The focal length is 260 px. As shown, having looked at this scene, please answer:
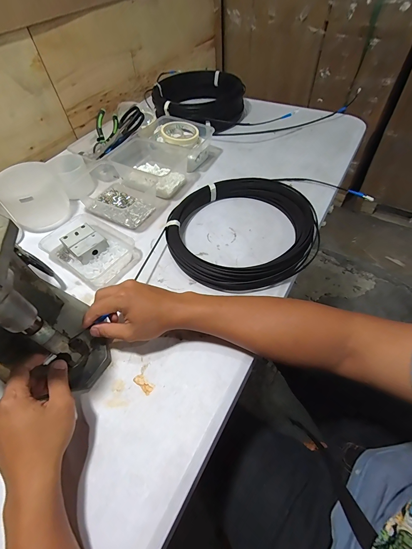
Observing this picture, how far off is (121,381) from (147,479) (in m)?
0.12

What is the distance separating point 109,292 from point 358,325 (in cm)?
33.4

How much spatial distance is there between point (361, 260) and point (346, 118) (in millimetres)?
787

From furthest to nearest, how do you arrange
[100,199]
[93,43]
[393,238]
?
[393,238], [93,43], [100,199]

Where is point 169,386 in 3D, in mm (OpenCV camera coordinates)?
(-51, 159, 370)

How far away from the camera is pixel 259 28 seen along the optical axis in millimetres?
1205

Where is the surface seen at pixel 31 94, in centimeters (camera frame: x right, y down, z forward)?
(-50.8, -52.5, 76.4)

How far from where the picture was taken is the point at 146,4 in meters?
0.95

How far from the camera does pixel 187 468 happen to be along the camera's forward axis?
1.014 feet

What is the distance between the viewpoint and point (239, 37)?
127.2 cm

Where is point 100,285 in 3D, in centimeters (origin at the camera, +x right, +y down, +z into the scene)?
(-19.8, 2.1, 49.0)

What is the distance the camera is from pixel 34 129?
0.81 m

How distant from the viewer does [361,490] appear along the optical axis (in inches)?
13.74

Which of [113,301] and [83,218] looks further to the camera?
[83,218]

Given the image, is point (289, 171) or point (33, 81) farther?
point (33, 81)

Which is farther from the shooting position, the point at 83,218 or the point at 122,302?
the point at 83,218

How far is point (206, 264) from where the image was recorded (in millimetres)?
444

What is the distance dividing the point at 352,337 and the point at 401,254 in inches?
51.91

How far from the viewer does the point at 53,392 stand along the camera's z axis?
1.017ft

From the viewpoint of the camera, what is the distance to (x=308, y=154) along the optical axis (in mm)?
693

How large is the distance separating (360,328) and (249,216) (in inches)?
12.90

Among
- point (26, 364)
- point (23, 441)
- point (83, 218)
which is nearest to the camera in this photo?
point (23, 441)
